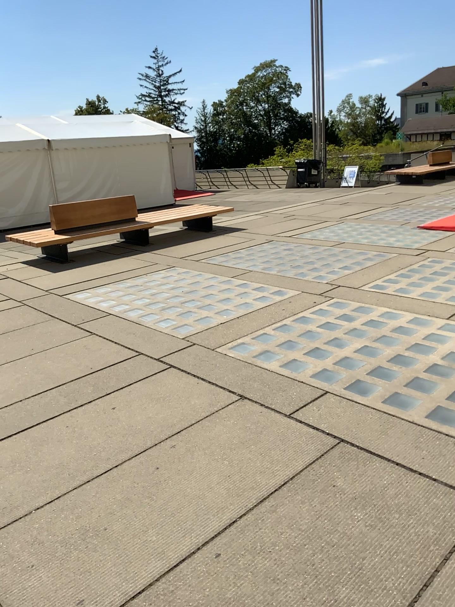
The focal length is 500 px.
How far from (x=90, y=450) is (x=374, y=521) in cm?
152

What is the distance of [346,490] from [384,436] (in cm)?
47

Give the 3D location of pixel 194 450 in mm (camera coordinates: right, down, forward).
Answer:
(-172, 821, 2693)

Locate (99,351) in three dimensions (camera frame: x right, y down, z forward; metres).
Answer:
(-1.04, 0.44, 4.14)

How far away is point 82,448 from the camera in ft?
9.14

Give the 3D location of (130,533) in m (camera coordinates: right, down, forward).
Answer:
(-0.41, 1.00, 2.13)

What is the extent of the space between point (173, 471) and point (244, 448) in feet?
1.31

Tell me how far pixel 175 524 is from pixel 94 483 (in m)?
0.53

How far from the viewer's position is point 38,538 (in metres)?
2.14

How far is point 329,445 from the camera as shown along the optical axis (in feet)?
8.68

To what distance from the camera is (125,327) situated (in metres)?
4.60

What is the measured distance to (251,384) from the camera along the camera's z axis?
3.35 m

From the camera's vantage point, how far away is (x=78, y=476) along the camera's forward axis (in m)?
2.55

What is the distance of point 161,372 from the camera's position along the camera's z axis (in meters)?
3.66

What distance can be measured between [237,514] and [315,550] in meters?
0.38

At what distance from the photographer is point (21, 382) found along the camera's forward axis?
3.64 m

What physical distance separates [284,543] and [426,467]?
84 cm

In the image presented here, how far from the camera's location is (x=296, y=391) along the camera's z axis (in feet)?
10.5
